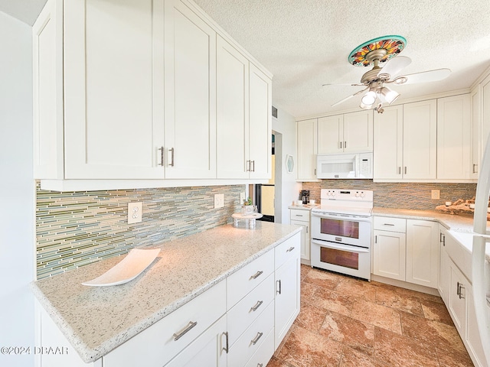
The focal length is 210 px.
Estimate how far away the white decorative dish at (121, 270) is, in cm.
103.3
